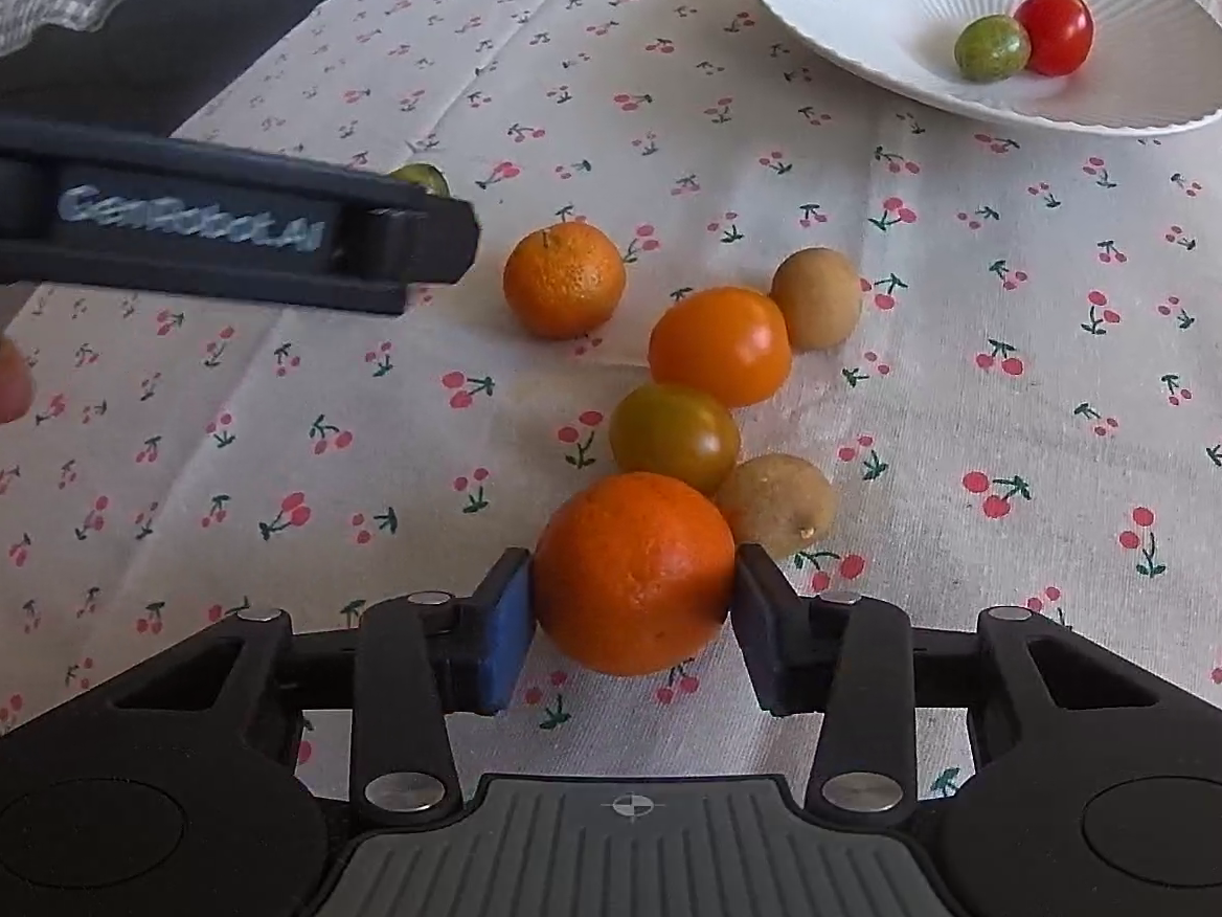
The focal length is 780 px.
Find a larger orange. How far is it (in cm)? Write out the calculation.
Pixel: (631, 571)
Opposite edges: (633, 473), (633, 675)
Size in the image = 675 - 473 = 202 px
Physical size ~ 3.4 cm
Depth = focal length * physical size / size in the image = 780 * 3.4 / 202 = 13.1 cm
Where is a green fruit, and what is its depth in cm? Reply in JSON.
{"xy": [991, 46], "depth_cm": 27.3}
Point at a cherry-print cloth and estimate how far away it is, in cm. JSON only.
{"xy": [1148, 392], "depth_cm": 19.2}
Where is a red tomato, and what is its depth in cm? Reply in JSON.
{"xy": [1055, 18], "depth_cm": 26.8}
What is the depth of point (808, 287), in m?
0.212
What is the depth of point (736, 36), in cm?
34.4
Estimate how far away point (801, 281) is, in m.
0.213
